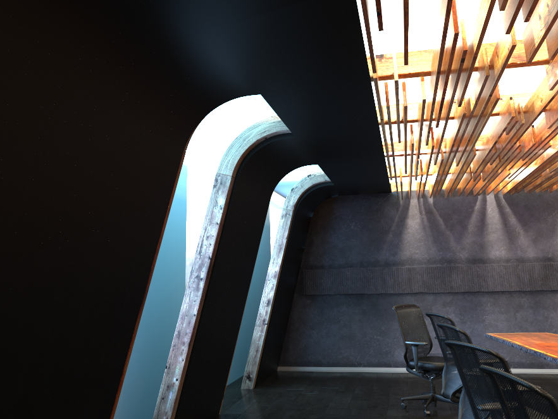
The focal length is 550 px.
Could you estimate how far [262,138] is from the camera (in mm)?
5791

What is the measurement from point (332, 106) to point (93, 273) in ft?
7.75

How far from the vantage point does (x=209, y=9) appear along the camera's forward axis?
2.91 meters

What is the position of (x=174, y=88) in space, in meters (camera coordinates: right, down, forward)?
(-0.72, -0.83, 3.78)

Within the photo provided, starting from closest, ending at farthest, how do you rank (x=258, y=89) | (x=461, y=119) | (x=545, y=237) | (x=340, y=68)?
(x=340, y=68) < (x=258, y=89) < (x=461, y=119) < (x=545, y=237)

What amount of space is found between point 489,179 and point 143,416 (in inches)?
216

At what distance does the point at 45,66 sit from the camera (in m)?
2.66

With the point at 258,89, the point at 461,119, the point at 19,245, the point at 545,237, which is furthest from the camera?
the point at 545,237

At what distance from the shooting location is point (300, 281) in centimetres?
1050

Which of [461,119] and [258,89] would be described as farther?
[461,119]

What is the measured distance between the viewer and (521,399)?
2.44 m

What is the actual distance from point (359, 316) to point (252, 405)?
10.3 ft

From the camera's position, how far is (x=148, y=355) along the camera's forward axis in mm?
6464

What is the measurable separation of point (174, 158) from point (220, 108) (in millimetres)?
2281

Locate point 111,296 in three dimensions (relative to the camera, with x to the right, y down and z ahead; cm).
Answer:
(-114, 58, 389)

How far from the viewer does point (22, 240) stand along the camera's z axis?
9.38ft

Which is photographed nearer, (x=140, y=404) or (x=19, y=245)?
(x=19, y=245)

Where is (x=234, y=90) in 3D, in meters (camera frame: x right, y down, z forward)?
(-0.34, -0.92, 4.20)

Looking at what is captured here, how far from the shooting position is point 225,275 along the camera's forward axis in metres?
6.23

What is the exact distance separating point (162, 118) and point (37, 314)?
4.97 ft

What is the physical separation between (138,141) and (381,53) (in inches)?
95.3

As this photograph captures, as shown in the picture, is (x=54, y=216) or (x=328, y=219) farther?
(x=328, y=219)

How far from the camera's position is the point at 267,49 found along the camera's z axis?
11.3 ft
